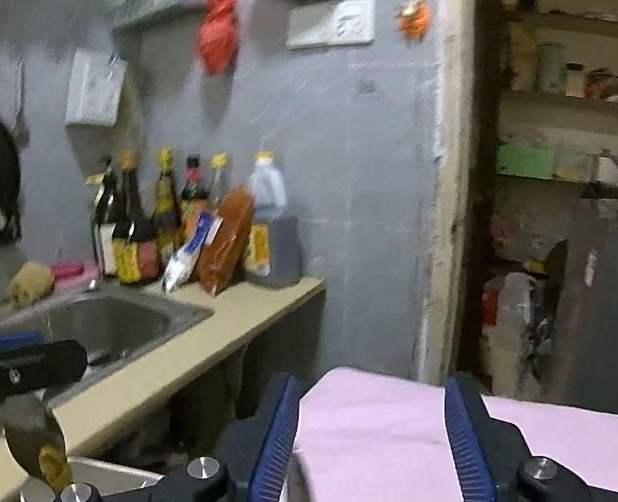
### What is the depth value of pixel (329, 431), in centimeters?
42.5

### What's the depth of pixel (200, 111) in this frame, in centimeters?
94.5

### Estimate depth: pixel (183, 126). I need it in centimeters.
97.7

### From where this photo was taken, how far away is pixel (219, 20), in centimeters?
80.3

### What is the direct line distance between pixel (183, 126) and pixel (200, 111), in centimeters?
6.3

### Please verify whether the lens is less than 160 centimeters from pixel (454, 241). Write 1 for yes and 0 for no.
1

